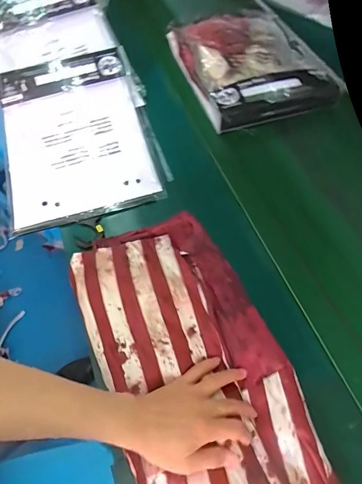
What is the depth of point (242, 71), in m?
0.81
